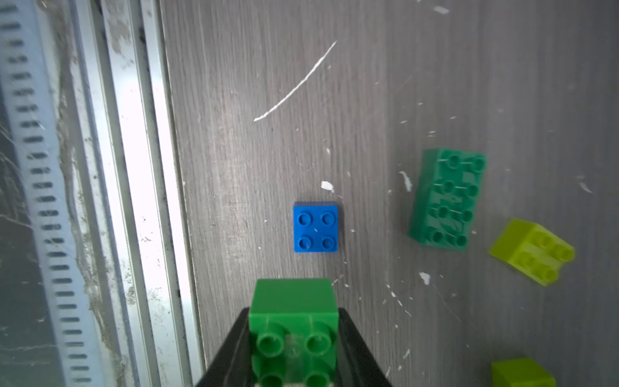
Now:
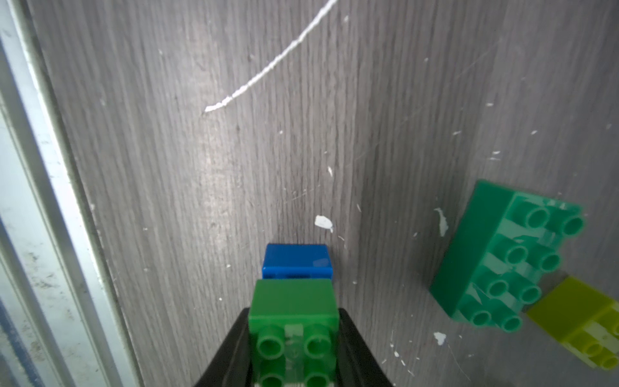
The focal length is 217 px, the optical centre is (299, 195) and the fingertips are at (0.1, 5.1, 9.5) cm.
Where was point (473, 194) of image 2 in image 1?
[422, 159]
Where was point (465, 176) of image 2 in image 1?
[415, 148]
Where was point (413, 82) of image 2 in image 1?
[371, 95]
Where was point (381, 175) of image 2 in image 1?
[360, 151]
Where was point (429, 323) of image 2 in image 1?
[414, 264]
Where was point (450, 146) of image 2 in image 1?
[401, 130]
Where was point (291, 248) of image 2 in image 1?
[307, 206]
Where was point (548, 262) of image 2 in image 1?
[471, 191]
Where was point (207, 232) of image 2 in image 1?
[252, 197]
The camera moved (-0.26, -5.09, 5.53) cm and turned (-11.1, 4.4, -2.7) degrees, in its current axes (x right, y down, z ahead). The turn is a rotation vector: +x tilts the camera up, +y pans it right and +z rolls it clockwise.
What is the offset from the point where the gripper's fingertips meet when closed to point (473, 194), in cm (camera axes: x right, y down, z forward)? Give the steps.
Match in image 1: (422, 159)
Lens distortion: small
Corrected for the turn = (422, 159) rotated by (11.1, -4.4, 2.7) degrees = (409, 122)
Shift in y = 122 - 194 = -72 px
Pixels from centre = 122 - 195 = -73 px
Depth = (focal length × move down - pixels from centre × move ahead) / shift = (217 × (-5.09) - (-73) × 5.53) / (-72) = (-1104.53 - (-403.69)) / (-72) = -700.84 / (-72) = 9.7 cm
Right of the camera = (x - centre x) × depth / focal length = (473 - 299) × 9.7 / 217 = 7.8 cm
Down from the camera = (y - centre y) × depth / focal length = (194 - 195) × 9.7 / 217 = 0.0 cm
Offset = (right, down, depth) - fingertips = (7.8, 0.0, 9.7) - (0.1, 5.1, 9.5) = (7.7, -5.1, 0.2) cm
Between the fingers? no
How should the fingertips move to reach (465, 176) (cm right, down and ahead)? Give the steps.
Match in image 1: (415, 148)
Lens distortion: small
Corrected for the turn = (415, 148) rotated by (11.1, -4.4, 2.7) degrees = (404, 110)
Shift in y = 110 - 176 = -66 px
Pixels from centre = 110 - 195 = -85 px
Depth = (focal length × move down - pixels from centre × move ahead) / shift = (217 × (-5.09) - (-85) × 5.53) / (-66) = (-1104.53 - (-470.05)) / (-66) = -634.48 / (-66) = 9.6 cm
Right of the camera = (x - centre x) × depth / focal length = (465 - 299) × 9.6 / 217 = 7.3 cm
Down from the camera = (y - centre y) × depth / focal length = (176 - 195) × 9.6 / 217 = -0.8 cm
Offset = (right, down, depth) - fingertips = (7.3, -0.8, 9.6) - (0.1, 5.1, 9.5) = (7.2, -5.9, 0.1) cm
Between the fingers? no
